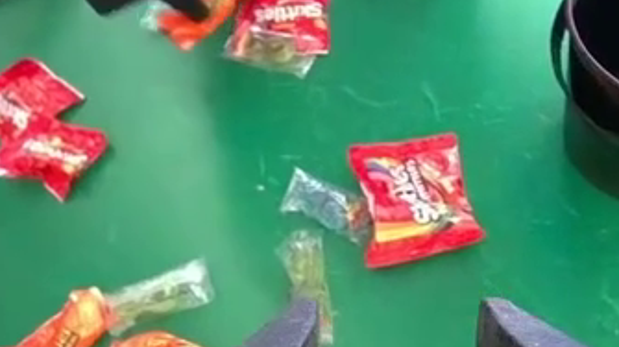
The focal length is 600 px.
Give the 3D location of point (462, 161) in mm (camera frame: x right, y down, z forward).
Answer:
(110, -8, 427)

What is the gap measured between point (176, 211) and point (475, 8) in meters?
0.294

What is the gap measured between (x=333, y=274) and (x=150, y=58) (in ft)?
0.881

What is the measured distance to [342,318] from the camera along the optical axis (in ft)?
1.247

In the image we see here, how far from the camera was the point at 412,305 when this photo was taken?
1.233ft

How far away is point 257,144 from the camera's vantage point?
47.0 centimetres

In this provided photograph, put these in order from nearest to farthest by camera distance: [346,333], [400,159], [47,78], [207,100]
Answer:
[346,333] → [400,159] → [207,100] → [47,78]

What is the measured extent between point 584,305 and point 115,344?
29.9cm

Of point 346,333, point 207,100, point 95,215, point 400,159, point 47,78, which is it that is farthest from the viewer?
point 47,78

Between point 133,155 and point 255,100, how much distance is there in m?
0.105

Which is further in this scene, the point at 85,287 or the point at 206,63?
the point at 206,63

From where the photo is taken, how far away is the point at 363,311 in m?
0.381

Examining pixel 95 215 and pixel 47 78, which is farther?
pixel 47 78

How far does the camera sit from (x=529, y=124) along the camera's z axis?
43.5 cm

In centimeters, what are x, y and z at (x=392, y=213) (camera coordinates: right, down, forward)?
(5.5, 2.6, 39.2)

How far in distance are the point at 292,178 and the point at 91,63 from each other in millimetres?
230

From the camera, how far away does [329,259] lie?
40.4 cm

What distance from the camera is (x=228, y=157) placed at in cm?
46.9

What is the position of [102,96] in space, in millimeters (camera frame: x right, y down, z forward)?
(-173, -63, 530)

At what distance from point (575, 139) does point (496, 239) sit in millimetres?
82

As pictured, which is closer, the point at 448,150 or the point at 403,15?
the point at 448,150

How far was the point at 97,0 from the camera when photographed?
15.47 inches

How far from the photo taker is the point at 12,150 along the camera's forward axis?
496mm
